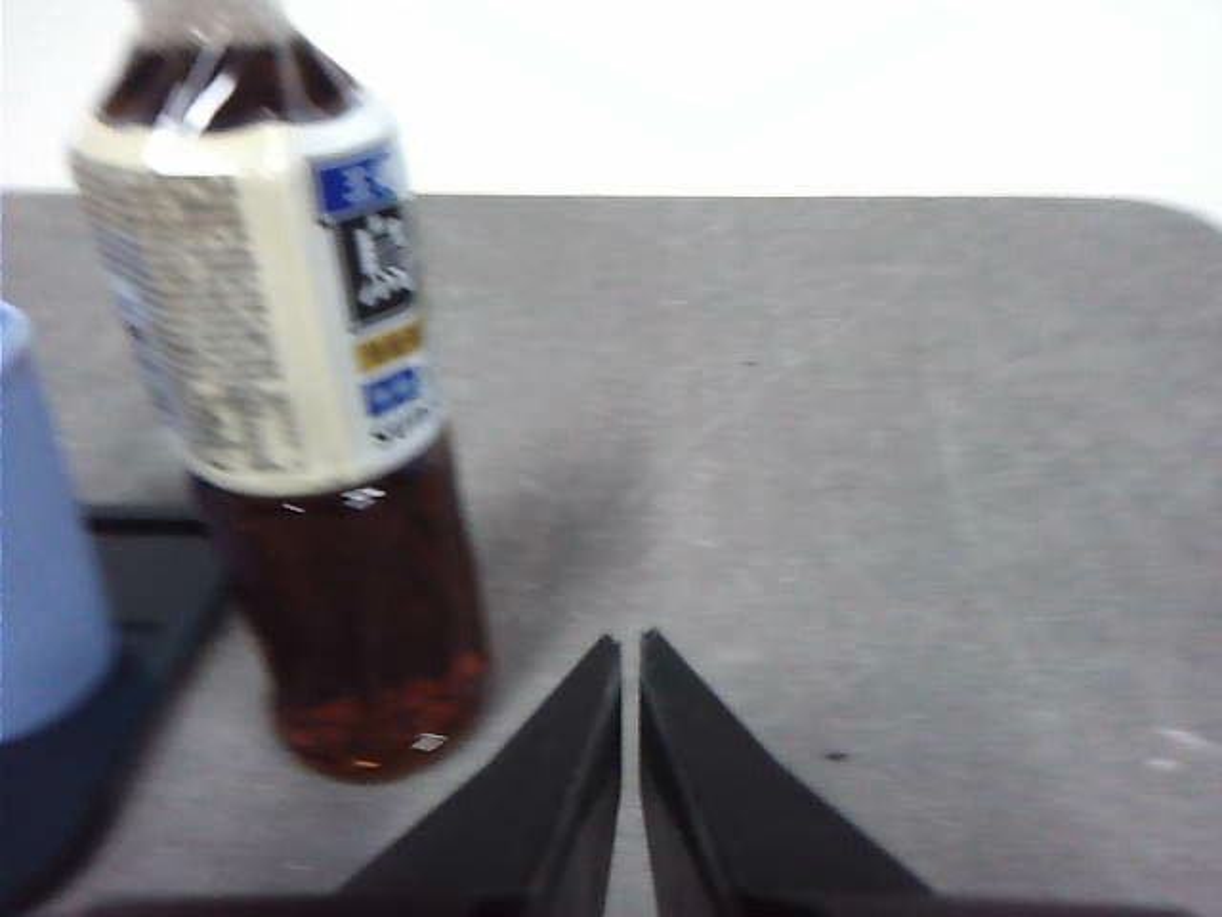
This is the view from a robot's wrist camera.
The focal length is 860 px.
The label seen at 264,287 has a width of 2.4 inches.
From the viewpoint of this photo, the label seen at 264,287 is 6.6 inches away.
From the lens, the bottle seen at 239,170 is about 6.2 inches away.
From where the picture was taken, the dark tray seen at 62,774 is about 9.3 inches away.
